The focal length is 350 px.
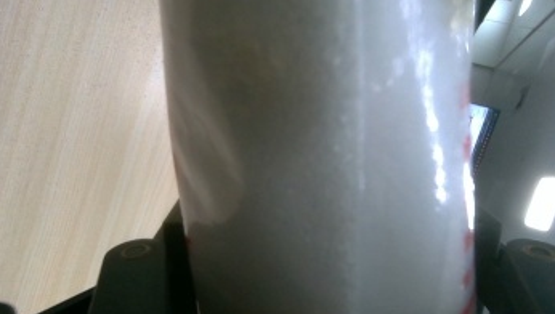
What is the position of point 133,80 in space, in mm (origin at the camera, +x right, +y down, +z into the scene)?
(-94, -50, 229)

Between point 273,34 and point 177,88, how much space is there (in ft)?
0.072

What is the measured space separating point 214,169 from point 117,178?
0.208 meters

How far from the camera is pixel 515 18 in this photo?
338.2 cm

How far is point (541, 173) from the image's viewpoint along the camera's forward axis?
112.25 inches

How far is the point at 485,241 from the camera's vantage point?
0.235ft

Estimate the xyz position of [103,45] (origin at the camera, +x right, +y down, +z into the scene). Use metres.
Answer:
(-0.098, -0.063, 0.199)

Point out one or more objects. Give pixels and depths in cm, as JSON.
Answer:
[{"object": "bag", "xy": [320, 172], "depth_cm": 5.7}]

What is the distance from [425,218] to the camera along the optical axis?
61mm

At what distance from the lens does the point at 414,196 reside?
60 millimetres

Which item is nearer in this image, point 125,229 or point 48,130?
point 48,130

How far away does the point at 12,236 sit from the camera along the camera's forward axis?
0.185m

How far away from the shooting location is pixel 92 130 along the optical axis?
21.1 centimetres

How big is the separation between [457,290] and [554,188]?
11.263 ft

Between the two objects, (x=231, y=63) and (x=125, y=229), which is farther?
(x=125, y=229)

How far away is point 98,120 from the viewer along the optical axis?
0.213m

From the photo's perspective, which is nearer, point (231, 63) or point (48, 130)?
point (231, 63)

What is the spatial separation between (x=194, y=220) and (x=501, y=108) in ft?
13.133
